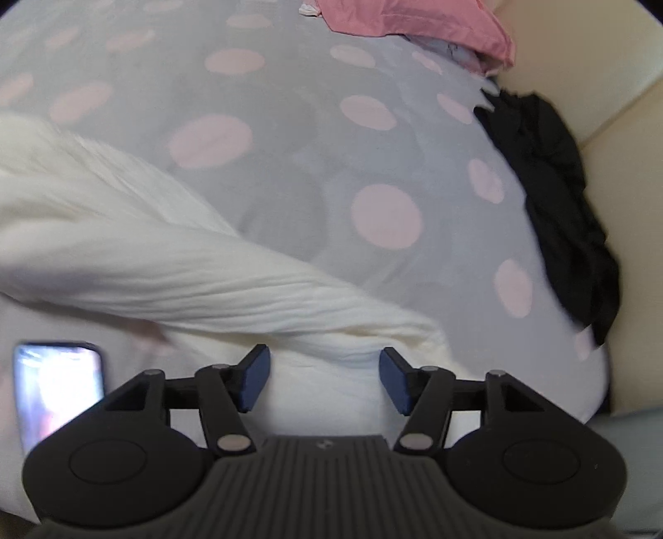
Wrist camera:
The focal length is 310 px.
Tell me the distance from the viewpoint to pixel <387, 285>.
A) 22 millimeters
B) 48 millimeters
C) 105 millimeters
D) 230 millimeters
D
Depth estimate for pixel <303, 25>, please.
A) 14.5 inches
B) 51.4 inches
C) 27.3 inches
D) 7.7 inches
A
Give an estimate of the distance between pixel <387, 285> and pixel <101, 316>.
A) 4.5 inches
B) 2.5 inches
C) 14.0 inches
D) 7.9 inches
D
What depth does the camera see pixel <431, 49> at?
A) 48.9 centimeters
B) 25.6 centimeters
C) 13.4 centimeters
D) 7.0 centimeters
A
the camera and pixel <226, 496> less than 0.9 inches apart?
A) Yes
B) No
B
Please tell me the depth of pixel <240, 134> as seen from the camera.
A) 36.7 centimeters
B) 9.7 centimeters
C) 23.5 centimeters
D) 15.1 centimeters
C
